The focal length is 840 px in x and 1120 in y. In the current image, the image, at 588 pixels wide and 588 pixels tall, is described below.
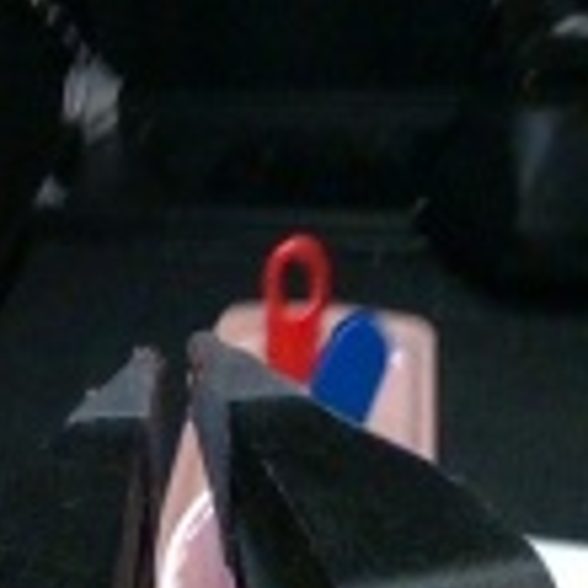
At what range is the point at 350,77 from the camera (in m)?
0.787

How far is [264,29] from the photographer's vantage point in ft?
2.535

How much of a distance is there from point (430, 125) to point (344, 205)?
4.77 inches

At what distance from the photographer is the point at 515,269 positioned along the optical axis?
589mm

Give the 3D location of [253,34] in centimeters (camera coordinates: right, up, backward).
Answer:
(-3.8, 18.1, -77.5)

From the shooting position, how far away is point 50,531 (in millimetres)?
85

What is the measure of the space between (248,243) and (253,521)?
55.3 cm

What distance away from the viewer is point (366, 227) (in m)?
0.650

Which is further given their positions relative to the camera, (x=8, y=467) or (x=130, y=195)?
(x=130, y=195)

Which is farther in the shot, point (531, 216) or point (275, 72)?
point (275, 72)

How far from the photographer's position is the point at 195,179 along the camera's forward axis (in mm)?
717

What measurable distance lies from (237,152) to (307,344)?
406 mm

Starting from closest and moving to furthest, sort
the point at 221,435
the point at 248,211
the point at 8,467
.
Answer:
the point at 221,435, the point at 8,467, the point at 248,211

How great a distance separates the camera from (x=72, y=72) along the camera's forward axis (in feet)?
2.565

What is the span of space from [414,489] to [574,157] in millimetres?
525

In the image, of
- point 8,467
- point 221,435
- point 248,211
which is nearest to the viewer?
point 221,435

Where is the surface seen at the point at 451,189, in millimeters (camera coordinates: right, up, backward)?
(114, 58, -642)

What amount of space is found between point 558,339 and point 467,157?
0.137 metres

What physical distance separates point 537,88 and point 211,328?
0.820ft

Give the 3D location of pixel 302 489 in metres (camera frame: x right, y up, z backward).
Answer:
(0.001, -0.016, -0.094)

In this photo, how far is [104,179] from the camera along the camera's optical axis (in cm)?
72.9

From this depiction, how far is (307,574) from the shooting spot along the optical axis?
8.5 centimetres
